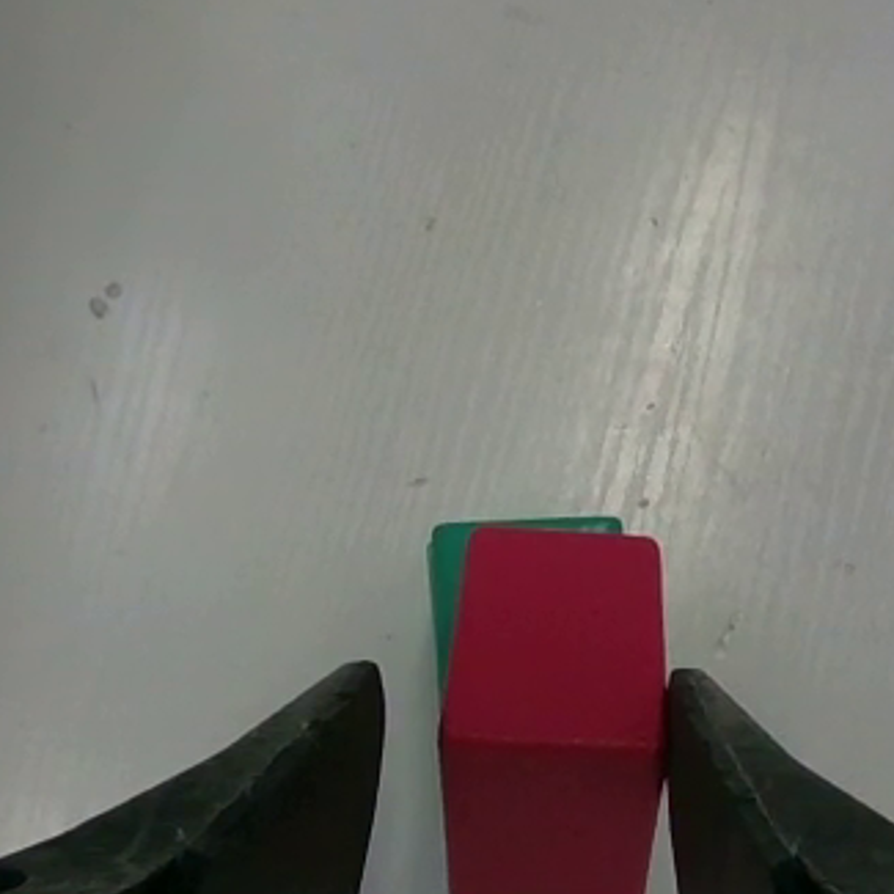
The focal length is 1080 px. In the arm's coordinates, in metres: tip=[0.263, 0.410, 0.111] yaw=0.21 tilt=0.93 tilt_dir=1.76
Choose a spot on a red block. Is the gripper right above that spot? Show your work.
Red block: at (551, 733)
Spot straight below the gripper: (518, 691)
Offset right in the image ≈ 0.004 m
Offset up in the image ≈ -0.004 m
Image right, in the arm's axes = (cos(yaw), sin(yaw)) = (cos(0.21), sin(0.21)) = (0.978, 0.208)
Image up, in the arm's axes = (-sin(yaw), cos(yaw)) = (-0.208, 0.978)
Move = offset right × image right + offset up × image up = 0.004 × (0.978, 0.208) + (-0.004) × (-0.208, 0.978) = (0.005, -0.003) m
New position = tip + move = (0.263, 0.410) + (0.005, -0.003) = (0.268, 0.407) m
Distance to move = √(0.005² + (-0.003)²) = 0.006 m
Lined up (within 0.02 m)? 0.006 < 0.02, so yes
